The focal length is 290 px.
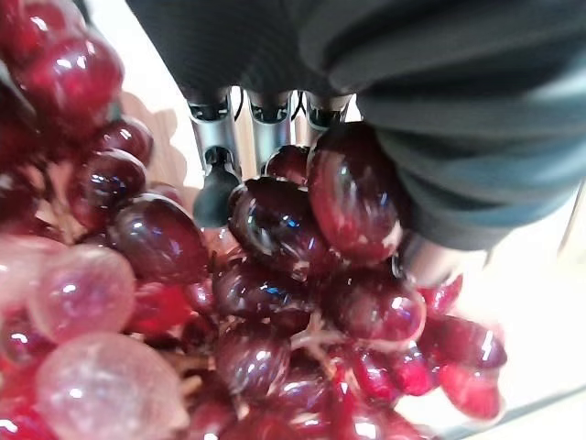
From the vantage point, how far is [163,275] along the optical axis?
7.8 centimetres

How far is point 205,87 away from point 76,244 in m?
0.059

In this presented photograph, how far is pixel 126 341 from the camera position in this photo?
6.9cm

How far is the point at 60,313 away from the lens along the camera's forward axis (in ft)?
0.209

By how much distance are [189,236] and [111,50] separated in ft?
0.216

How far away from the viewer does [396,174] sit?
62 mm

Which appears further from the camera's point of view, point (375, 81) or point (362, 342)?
point (362, 342)

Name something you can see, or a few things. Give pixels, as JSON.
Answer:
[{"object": "grapes", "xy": [275, 275]}]

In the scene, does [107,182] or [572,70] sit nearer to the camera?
[572,70]

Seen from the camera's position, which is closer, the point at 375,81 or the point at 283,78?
the point at 375,81

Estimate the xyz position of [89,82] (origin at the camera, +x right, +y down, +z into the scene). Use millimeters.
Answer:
(-63, -47, 86)

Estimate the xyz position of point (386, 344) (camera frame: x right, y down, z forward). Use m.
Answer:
(0.024, 0.029, 0.078)

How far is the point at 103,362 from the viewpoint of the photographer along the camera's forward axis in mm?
63

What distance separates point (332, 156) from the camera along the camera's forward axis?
0.063m

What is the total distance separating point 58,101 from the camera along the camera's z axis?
3.32 inches

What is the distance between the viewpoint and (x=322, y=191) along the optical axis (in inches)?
2.54

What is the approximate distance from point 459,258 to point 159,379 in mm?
78

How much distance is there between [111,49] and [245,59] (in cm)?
5.3
